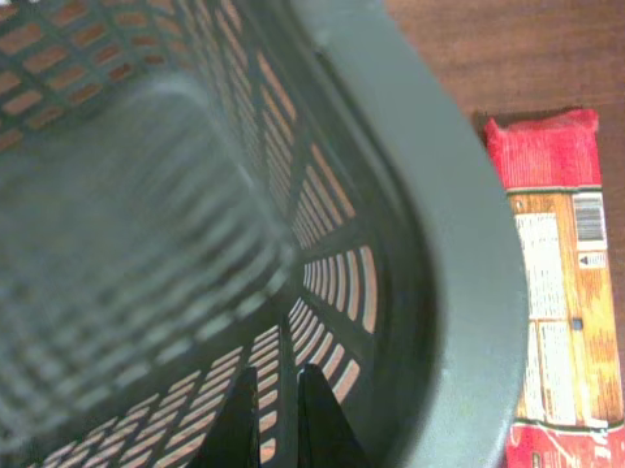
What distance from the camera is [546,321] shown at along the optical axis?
1.081 ft

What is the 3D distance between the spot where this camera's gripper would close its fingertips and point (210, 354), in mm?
280

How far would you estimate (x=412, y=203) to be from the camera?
8.4 centimetres

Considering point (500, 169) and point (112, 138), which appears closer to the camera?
point (500, 169)

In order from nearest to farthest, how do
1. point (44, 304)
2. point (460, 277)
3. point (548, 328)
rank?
point (460, 277)
point (548, 328)
point (44, 304)

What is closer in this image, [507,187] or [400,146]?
[400,146]

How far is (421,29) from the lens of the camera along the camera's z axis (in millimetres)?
381

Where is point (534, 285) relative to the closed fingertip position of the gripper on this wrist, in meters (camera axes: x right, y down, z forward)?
(0.175, 0.005, 0.237)

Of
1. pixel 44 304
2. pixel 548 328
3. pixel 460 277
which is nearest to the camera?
pixel 460 277

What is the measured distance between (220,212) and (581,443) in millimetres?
333

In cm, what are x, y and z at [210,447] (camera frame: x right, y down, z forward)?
(-1.5, 3.2, 6.1)

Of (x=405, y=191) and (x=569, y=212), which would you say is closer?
(x=405, y=191)

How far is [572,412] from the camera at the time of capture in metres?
0.321

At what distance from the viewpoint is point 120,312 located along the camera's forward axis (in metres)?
0.364

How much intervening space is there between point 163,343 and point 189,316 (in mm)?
32

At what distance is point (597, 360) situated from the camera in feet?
1.076

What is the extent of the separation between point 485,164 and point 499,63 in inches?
13.78

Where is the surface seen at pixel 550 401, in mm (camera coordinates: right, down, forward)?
(177, 125, 325)

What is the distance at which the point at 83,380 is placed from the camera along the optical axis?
352 mm

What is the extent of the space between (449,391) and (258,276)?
0.973ft

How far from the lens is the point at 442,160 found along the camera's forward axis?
0.276 ft

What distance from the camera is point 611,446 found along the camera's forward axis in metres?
0.320

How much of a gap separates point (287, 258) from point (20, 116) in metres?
0.244

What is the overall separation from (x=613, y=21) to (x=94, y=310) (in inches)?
20.63

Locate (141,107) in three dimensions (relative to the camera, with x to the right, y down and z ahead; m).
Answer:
(-0.153, -0.114, 0.368)

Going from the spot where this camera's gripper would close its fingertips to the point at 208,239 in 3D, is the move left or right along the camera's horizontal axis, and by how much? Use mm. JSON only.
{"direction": "left", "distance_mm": 86}

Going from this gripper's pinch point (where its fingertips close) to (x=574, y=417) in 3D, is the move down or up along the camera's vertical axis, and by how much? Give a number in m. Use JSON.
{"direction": "down", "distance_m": 0.101}
